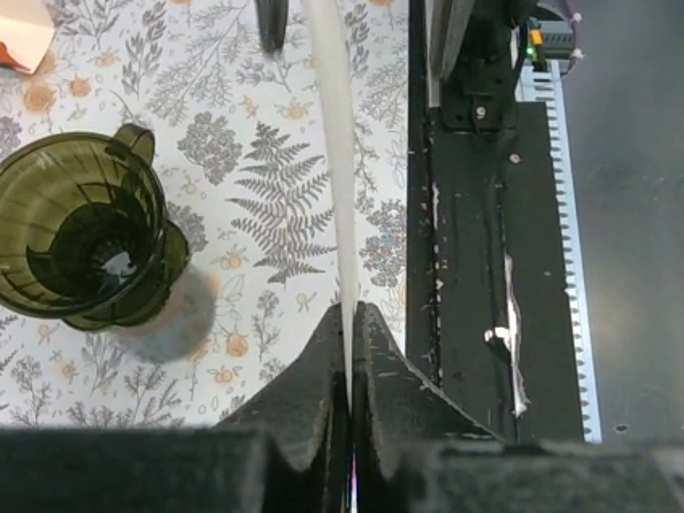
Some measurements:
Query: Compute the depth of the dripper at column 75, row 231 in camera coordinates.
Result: 0.396 m
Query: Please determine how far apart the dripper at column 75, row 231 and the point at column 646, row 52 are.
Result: 0.546 m
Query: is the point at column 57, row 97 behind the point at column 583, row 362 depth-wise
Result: yep
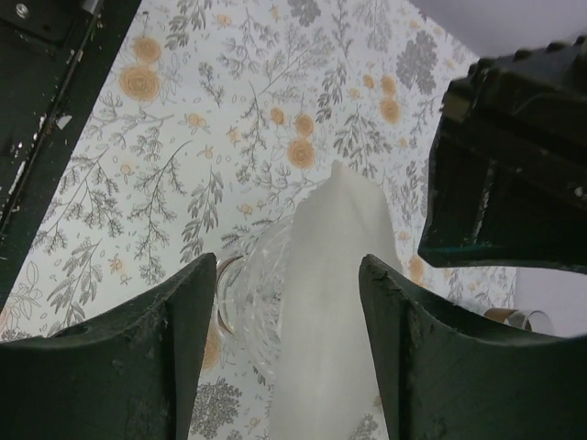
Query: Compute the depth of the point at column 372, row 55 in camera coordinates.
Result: 0.545 m
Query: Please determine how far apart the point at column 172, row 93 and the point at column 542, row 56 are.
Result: 0.364 m
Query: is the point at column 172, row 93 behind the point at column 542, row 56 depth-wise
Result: yep
